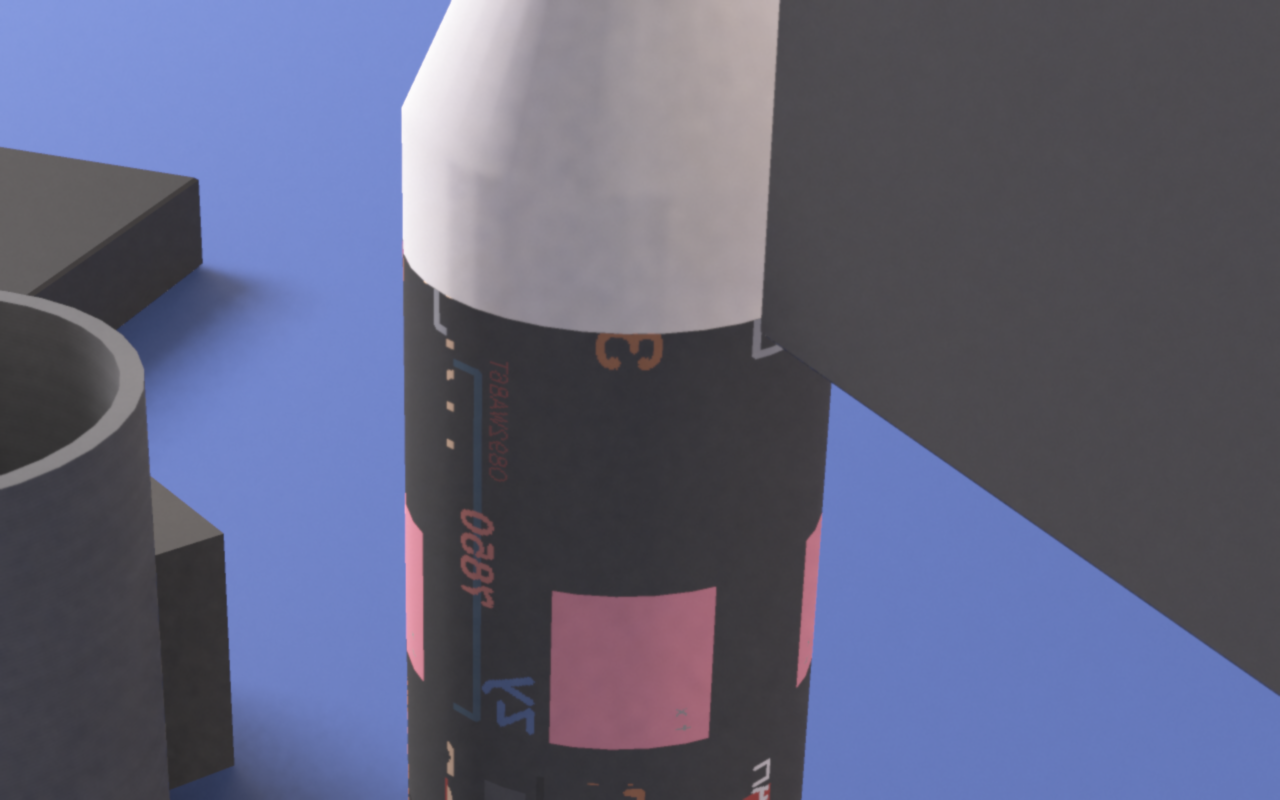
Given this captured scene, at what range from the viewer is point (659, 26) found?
1.006 feet

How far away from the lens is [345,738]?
431 mm

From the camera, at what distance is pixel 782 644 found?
0.349 metres

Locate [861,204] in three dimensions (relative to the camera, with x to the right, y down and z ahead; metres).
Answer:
(0.024, -0.022, 0.279)

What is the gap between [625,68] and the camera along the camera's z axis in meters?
0.307

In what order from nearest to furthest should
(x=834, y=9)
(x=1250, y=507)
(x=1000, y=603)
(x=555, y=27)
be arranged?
(x=1250, y=507), (x=834, y=9), (x=555, y=27), (x=1000, y=603)

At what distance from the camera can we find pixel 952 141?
0.261 meters

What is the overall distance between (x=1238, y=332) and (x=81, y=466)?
140 mm

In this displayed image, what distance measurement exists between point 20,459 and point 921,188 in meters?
0.143

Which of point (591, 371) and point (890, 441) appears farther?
point (890, 441)

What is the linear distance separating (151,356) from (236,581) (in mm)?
104

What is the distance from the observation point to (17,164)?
1.987ft

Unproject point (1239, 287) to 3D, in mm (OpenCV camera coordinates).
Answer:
(54, -10, 227)

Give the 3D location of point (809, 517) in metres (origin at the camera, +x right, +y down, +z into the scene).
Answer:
(0.023, 0.016, 0.346)

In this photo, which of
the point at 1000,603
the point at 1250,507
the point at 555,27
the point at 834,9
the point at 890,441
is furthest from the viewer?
the point at 890,441

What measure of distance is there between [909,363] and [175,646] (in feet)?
0.561

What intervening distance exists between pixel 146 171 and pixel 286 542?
0.149 m

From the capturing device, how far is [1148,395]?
0.242 meters

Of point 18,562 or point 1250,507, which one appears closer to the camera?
point 1250,507

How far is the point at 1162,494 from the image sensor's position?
0.243 m

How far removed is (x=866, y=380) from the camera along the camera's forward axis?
11.21 inches

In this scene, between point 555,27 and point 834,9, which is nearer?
point 834,9
